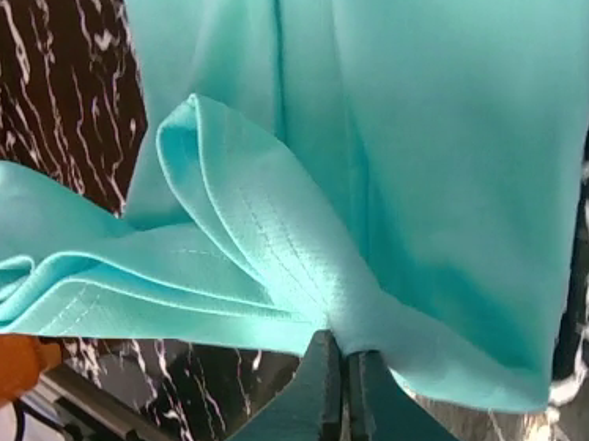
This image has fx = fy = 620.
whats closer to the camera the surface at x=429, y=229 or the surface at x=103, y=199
The surface at x=429, y=229 is nearer.
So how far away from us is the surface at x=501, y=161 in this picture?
Somewhere near 20.2 centimetres.
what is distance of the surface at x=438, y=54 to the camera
The camera is 20.6 centimetres from the surface at x=438, y=54.
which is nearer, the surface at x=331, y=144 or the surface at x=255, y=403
The surface at x=331, y=144, it seems.
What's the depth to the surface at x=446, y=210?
Roughly 21.9 centimetres from the viewpoint.
